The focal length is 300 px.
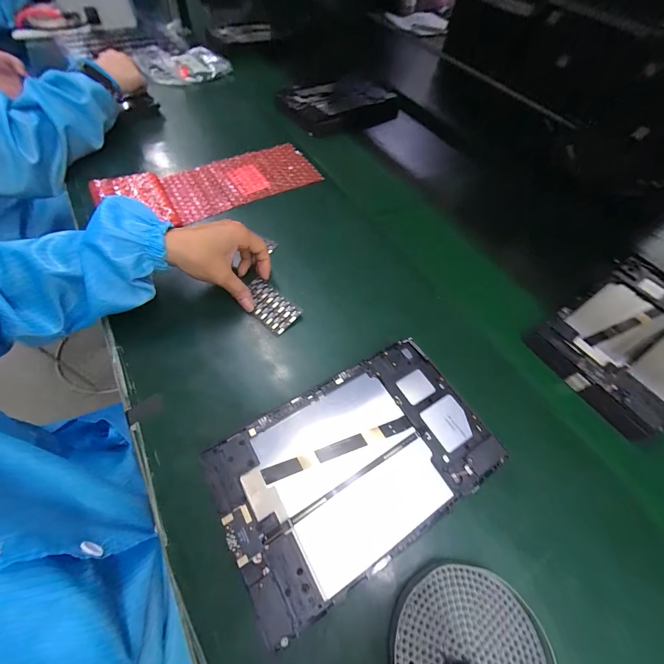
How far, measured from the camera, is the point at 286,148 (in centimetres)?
55.2

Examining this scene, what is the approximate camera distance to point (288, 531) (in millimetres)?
239

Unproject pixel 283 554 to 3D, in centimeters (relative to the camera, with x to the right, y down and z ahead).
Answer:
(-3.7, 17.1, 23.2)

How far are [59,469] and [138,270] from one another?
188 millimetres

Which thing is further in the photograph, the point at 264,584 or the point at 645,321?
the point at 645,321

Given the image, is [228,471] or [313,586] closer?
[313,586]

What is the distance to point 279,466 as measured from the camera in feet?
0.872

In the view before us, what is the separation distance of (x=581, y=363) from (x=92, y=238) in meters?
0.522

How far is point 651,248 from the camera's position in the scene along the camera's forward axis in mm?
725

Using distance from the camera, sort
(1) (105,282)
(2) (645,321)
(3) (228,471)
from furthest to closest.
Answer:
1. (2) (645,321)
2. (1) (105,282)
3. (3) (228,471)

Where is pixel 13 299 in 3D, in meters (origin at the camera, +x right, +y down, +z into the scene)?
(-0.311, -0.031, 0.295)

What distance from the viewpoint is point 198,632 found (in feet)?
0.763

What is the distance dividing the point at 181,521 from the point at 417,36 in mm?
1683

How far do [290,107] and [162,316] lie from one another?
0.559 meters

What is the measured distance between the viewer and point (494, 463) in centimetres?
27.3

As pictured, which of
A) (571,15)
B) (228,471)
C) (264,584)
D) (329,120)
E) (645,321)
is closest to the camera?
(264,584)

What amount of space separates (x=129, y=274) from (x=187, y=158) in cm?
66.5

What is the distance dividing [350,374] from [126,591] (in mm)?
300

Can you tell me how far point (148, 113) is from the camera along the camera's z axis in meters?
0.582

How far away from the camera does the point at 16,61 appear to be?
53.9cm

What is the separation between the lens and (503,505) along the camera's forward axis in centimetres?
27.9

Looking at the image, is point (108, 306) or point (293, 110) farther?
point (293, 110)

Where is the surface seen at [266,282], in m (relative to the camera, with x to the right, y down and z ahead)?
(-0.083, -0.063, 0.384)
